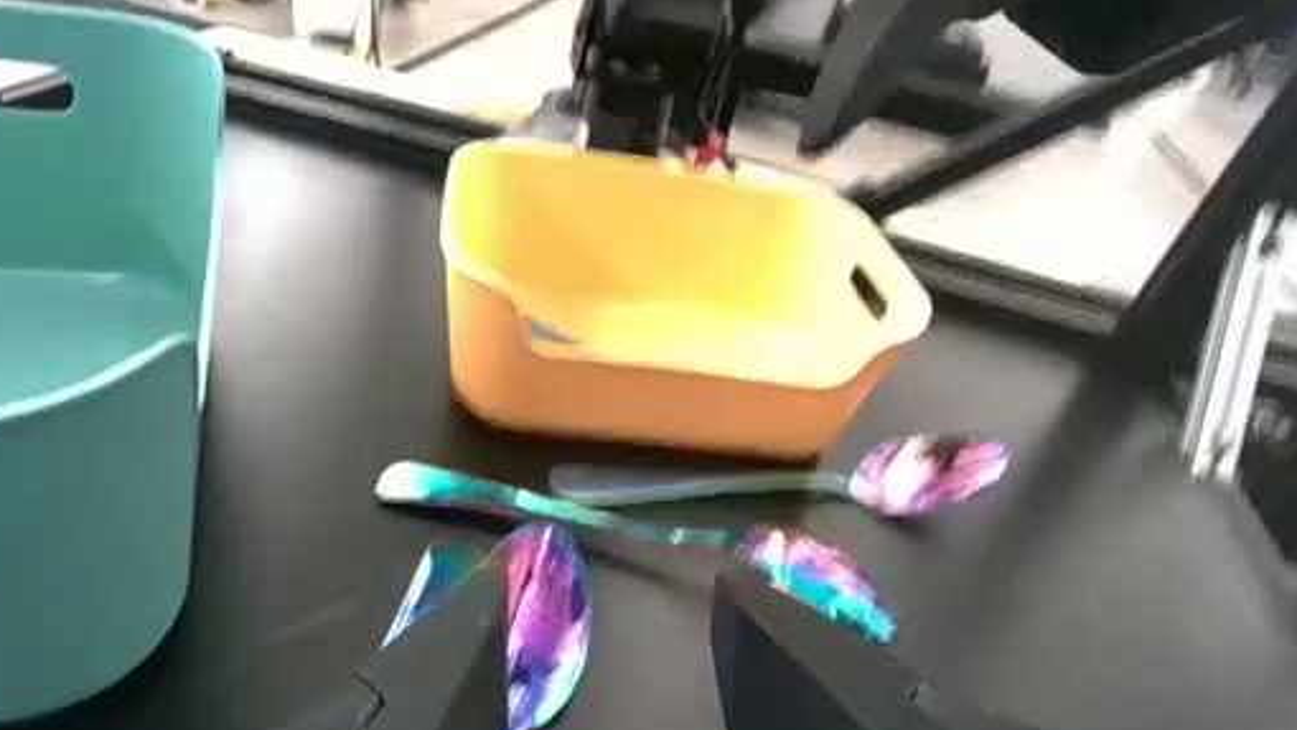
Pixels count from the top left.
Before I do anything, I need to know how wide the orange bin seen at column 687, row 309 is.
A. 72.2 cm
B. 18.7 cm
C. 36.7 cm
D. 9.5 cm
B
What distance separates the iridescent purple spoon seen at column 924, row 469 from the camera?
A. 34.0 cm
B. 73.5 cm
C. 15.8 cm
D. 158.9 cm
A
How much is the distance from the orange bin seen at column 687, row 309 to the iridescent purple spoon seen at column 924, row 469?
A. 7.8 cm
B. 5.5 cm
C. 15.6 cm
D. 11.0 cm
C
